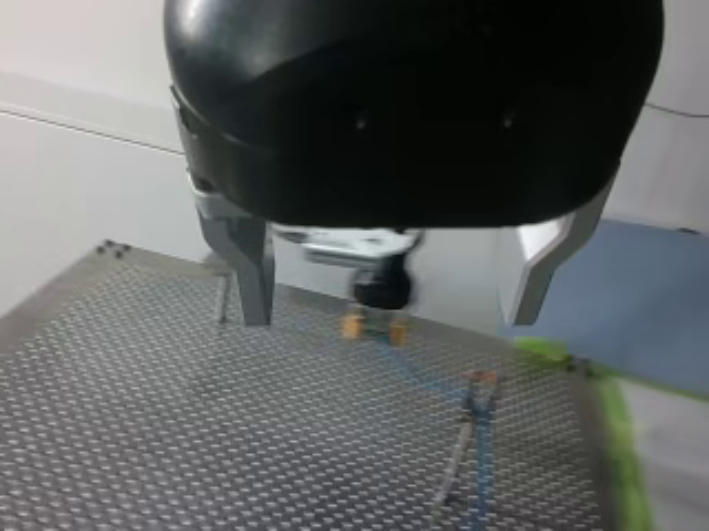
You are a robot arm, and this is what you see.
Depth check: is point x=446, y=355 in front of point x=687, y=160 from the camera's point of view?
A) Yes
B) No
A) Yes
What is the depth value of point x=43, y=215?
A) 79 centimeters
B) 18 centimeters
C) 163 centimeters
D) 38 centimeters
C) 163 centimeters
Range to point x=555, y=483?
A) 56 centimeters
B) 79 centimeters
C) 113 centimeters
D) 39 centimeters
B) 79 centimeters
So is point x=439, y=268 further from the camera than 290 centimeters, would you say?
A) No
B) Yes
A) No
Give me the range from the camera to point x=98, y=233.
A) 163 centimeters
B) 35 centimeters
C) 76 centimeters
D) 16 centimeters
A) 163 centimeters
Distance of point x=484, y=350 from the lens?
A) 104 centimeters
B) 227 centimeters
A) 104 centimeters
